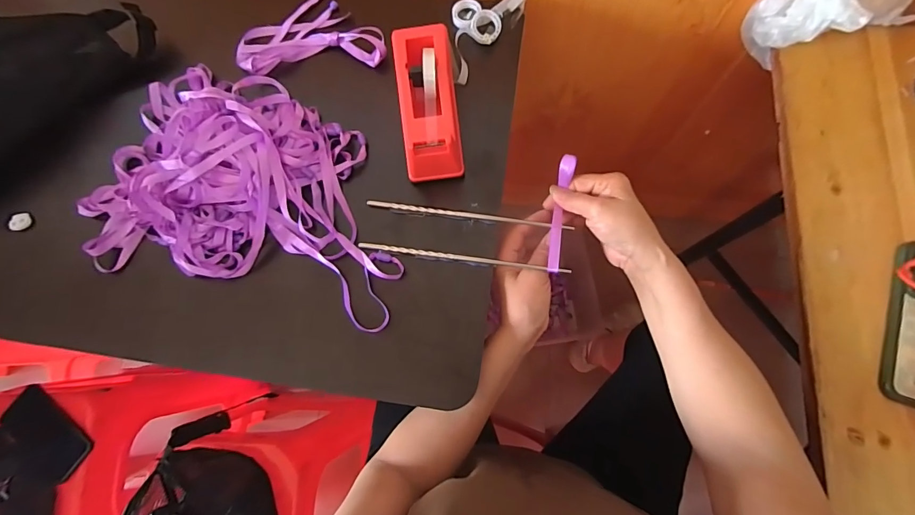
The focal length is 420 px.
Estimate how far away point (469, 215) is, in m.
0.46
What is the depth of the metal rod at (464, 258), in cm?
44.5
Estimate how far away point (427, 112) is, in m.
0.42
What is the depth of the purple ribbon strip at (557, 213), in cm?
44.0
